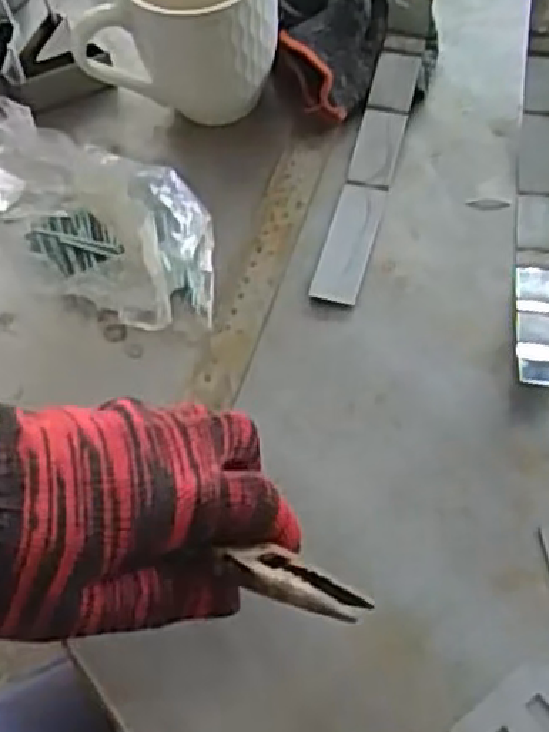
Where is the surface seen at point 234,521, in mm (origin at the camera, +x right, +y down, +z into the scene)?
(-14, 56, 363)

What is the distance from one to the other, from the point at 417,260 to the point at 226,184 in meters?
0.121

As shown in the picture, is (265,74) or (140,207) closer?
(140,207)

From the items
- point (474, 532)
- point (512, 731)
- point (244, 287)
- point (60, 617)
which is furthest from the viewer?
point (244, 287)

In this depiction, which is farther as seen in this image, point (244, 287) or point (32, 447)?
point (244, 287)

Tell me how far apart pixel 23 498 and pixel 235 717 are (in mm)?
160

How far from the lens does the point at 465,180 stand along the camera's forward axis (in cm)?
55.0

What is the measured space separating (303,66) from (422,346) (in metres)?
0.183

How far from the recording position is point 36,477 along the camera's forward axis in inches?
13.68

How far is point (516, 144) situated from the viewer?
21.88 inches

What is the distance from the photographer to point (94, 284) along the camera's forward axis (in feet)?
1.636

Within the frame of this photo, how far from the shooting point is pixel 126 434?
0.373m

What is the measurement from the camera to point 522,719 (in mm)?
423

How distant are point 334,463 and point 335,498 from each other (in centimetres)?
1.8

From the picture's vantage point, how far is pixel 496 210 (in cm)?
53.9

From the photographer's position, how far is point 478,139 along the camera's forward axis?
22.15 inches

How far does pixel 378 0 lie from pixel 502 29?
87 millimetres

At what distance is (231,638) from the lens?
1.486 feet

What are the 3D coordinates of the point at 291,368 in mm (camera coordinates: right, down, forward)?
(9, 1, 506)

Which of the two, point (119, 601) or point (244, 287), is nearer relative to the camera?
point (119, 601)

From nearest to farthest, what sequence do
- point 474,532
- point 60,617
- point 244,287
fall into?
1. point 60,617
2. point 474,532
3. point 244,287

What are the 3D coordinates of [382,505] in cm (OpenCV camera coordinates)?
(5.2, 6.6, 46.8)

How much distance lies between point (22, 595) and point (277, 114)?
34.3cm
